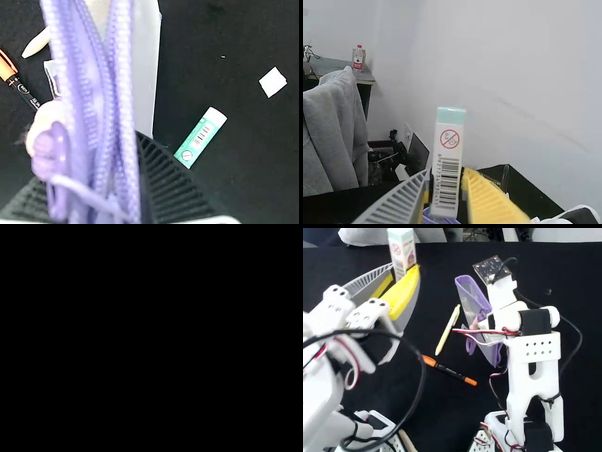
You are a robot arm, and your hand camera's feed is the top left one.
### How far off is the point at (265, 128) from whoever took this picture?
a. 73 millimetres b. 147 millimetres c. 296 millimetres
c

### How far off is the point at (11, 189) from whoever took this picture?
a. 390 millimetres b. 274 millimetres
b

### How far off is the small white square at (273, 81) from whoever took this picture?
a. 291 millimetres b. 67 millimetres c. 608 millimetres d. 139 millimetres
a

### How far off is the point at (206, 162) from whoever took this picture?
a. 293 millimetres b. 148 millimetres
a

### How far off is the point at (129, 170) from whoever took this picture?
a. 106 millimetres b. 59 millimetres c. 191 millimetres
a

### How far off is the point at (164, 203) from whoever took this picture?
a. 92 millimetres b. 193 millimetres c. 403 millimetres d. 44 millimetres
a

